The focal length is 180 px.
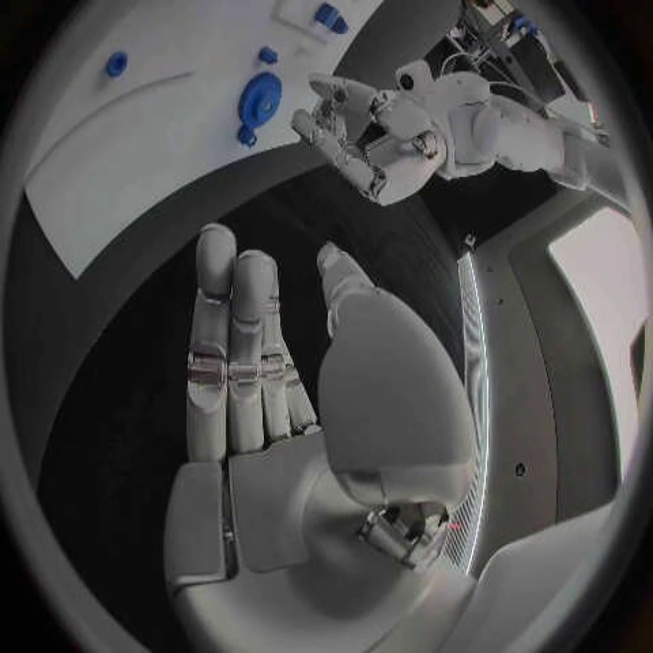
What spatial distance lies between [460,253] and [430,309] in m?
1.914

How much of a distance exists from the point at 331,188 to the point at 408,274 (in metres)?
0.796

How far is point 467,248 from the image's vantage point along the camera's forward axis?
91.19 inches

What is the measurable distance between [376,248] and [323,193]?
462mm

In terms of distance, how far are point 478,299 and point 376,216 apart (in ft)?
5.850

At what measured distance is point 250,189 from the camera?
0.998 feet

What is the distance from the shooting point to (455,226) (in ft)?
7.178

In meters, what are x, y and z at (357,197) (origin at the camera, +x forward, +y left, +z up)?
(1.201, -0.260, 0.751)

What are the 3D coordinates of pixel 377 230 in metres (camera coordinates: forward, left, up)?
(1.242, -0.412, 0.562)

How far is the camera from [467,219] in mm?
1997

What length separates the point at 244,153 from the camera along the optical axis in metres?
0.203

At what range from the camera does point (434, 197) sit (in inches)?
81.16

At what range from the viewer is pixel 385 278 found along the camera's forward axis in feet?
3.837

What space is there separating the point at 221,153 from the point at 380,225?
1.329m

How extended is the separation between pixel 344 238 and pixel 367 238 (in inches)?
8.43

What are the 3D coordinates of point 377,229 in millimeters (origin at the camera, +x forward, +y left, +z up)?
(1251, -415, 575)

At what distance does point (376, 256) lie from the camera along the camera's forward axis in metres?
1.164

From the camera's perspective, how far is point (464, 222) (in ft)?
6.747
